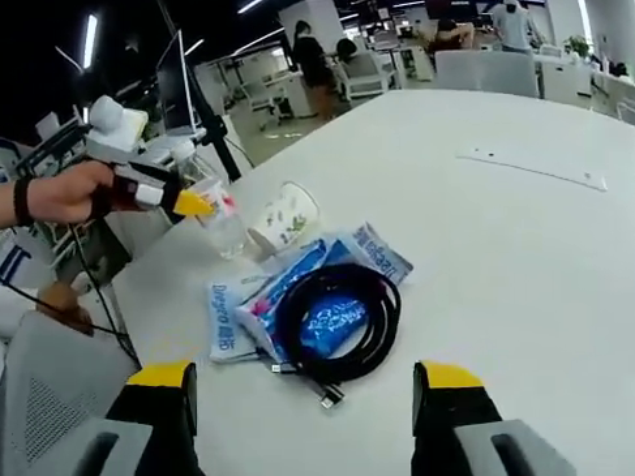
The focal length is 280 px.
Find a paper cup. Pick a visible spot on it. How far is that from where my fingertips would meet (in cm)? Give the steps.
Where the fingertips would meet: pixel (320, 355), depth ≈ 12.8 cm
Paper cup: pixel (291, 211), depth ≈ 33.8 cm
Ahead = object depth - fingertip depth = 33.8 - 12.8 = 21.0 cm
Right of the fingertips ≈ -1.8 cm
Down from the fingertips ≈ -9.4 cm
Total distance = √(ahead² + right² + down²) = √(21.0² + (-1.8)² + (-9.4)²) = 23.1 cm
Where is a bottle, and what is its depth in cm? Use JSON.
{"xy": [227, 231], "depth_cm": 35.1}
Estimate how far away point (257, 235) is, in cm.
34.1
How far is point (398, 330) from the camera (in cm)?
22.2
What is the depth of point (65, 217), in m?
0.25
